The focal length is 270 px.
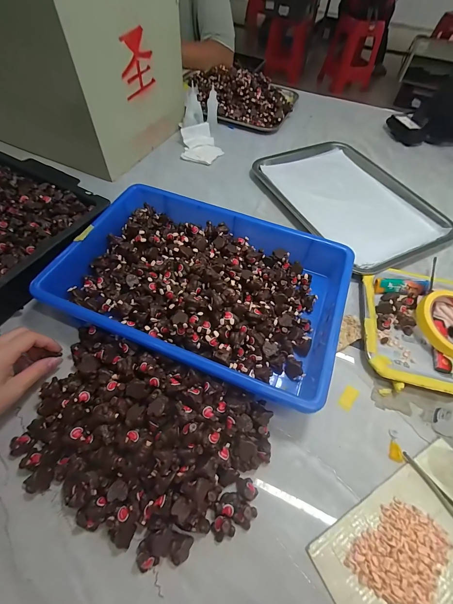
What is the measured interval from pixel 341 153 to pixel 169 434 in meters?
0.68

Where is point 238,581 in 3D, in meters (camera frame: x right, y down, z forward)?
(0.011, 0.253, 0.247)

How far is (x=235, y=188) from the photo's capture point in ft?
1.84

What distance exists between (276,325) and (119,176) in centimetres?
46.8

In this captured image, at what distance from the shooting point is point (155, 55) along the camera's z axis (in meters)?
0.54

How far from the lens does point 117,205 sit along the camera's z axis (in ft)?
1.42

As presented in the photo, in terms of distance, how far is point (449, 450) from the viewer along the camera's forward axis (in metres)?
0.30

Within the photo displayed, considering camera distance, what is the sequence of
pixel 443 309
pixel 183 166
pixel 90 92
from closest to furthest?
pixel 443 309
pixel 90 92
pixel 183 166

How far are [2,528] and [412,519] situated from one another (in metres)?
0.40

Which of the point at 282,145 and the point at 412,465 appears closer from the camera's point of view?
the point at 412,465

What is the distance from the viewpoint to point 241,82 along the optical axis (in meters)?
0.69

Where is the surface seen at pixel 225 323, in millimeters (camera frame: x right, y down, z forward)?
(-1, 26, 338)

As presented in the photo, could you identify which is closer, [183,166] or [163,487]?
[163,487]

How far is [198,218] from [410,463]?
436 millimetres

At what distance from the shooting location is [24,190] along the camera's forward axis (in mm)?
456

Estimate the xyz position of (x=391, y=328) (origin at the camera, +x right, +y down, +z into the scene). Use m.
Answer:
(0.238, 0.039, 0.393)

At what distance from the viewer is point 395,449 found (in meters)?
0.31

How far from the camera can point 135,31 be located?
479mm

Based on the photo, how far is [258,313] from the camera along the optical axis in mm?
357

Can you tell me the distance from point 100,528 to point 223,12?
1.31 m

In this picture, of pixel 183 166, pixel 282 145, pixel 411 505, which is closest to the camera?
pixel 411 505

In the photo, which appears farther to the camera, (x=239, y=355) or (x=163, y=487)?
(x=239, y=355)

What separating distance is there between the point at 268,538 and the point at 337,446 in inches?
4.64
